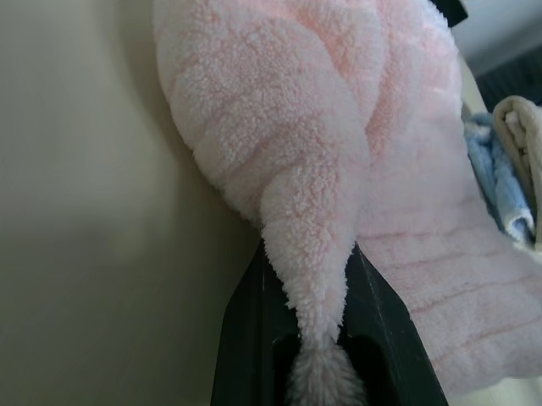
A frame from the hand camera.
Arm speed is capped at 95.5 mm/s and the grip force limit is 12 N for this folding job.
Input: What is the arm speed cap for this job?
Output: 95.5 mm/s
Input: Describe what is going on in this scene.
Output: A dark gripper is holding a bunched-up part of a fluffy pale pink cloth, with the rest spread over a plain light surface. At the right side, a blue cloth and a beige cloth lie folded or rolled next to each other.
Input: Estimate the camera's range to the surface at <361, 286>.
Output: 2.5 in
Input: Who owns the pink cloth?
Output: Can't tell from the photo.
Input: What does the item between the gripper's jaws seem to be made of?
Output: It seems to be made of a soft, fluffy fabric such as terry or plush fleece.
